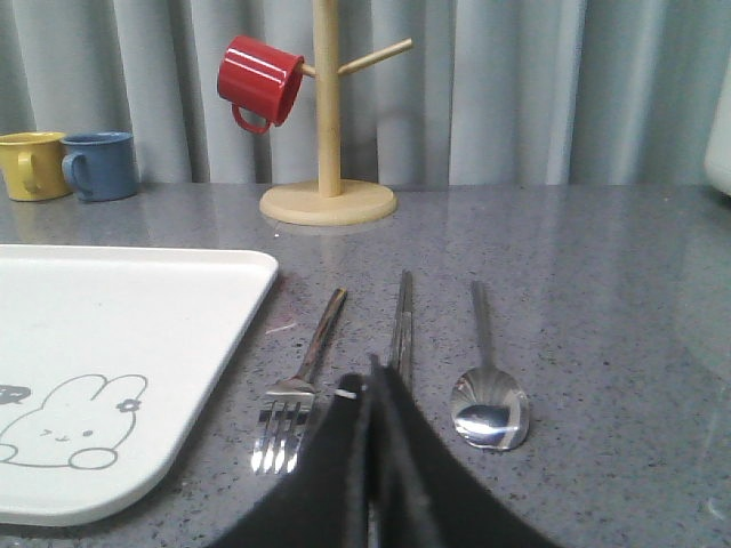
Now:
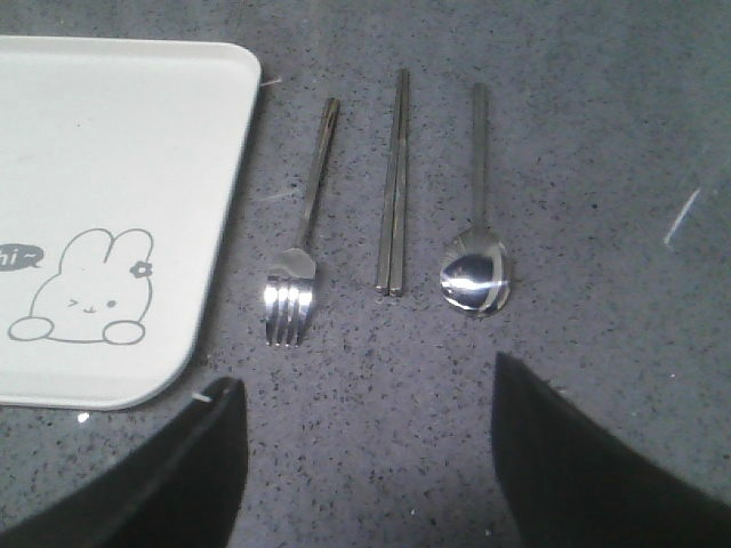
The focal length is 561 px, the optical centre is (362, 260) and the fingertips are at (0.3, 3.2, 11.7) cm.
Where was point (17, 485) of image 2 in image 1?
out of view
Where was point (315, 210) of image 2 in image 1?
[319, 361]
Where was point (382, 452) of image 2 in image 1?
out of view
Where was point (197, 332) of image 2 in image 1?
[173, 455]
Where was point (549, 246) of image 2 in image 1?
[566, 392]
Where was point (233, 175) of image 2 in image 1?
[239, 332]
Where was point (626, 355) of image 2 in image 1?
[677, 489]
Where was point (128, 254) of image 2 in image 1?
[118, 393]
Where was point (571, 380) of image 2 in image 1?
[617, 512]
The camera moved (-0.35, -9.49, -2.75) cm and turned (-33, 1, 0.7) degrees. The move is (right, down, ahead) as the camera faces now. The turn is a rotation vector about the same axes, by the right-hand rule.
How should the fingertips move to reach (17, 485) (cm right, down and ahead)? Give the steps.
In image 1: out of view, so can't triangulate
Estimated depth: about 23.8 cm
Right of the camera = (x - centre x) * depth / focal length = (17 - 362) * 23.8 / 561 = -14.6 cm
Down from the camera = (y - centre y) * depth / focal length = (485 - 260) * 23.8 / 561 = 9.5 cm
From the fingertips = (right, down, depth) - fingertips = (-14.6, 9.5, 23.8) - (0.3, 3.2, 11.7) = (-14.9, 6.3, 12.1) cm
If I closed now, would that point be between the fingertips? no
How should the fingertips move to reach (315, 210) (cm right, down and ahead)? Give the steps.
In image 1: (319, 361)
Lens distortion: small
With the camera's turn undone = (319, 361) rotated by (33, -1, -0.7) degrees = (305, 25)
Shift in y = 25 - 210 = -185 px
Pixels from centre = 25 - 260 = -235 px
Depth = (focal length * move down - pixels from centre * move ahead) / shift = (561 * (-9.49) - (-235) * (-2.75)) / (-185) = (-5323.89 - 646.25) / (-185) = -5970.14 / (-185) = 32.3 cm
Right of the camera = (x - centre x) * depth / focal length = (315 - 362) * 32.3 / 561 = -2.7 cm
Down from the camera = (y - centre y) * depth / focal length = (210 - 260) * 32.3 / 561 = -2.9 cm
From the fingertips = (right, down, depth) - fingertips = (-2.7, -2.9, 32.3) - (0.3, 3.2, 11.7) = (-3.0, -6.1, 20.6) cm
If I closed now, would that point be between the fingertips? no
